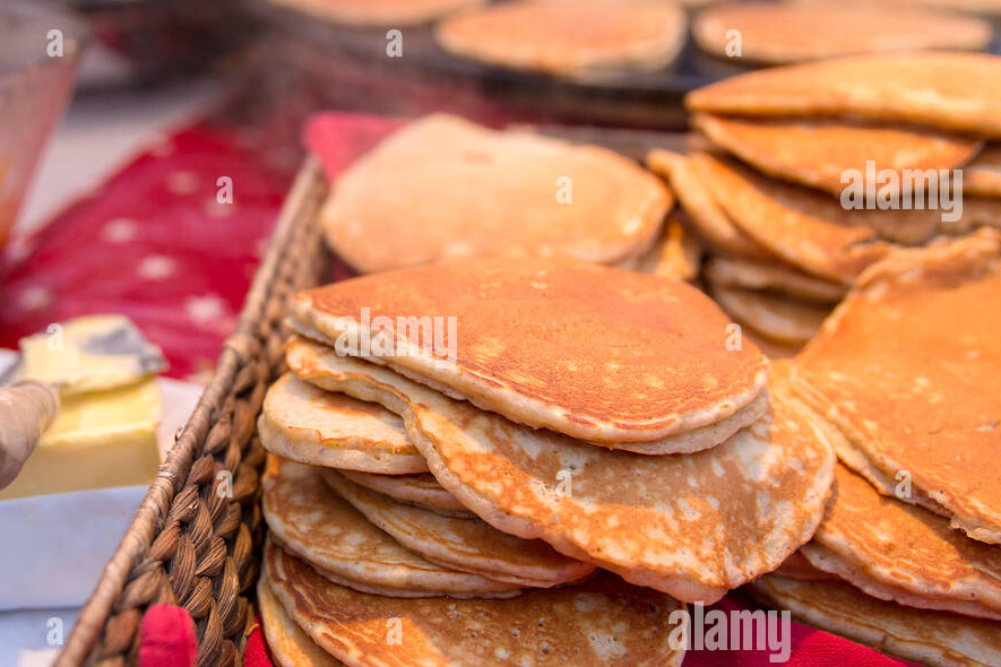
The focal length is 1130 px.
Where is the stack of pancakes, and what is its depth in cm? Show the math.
Position in the image: (515, 487)
Endpoints: (268, 549), (807, 417)
Size in the image = √((807 - 268)² + (549 - 417)²) = 555 px
Actual size ≈ 15.2 cm
Depth = focal length × actual size / size in the image = 1130 × 15.2 / 555 = 30.9 cm
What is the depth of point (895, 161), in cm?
40.9
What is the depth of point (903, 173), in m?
0.41
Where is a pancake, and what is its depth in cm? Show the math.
Position in the image: (611, 490)
Endpoints: (293, 370), (809, 534)
Size in the image = √((809 - 293)² + (534 - 370)²) = 541 px
Actual size ≈ 14.4 cm
Depth = focal length × actual size / size in the image = 1130 × 14.4 / 541 = 30.1 cm
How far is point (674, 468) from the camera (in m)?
0.31
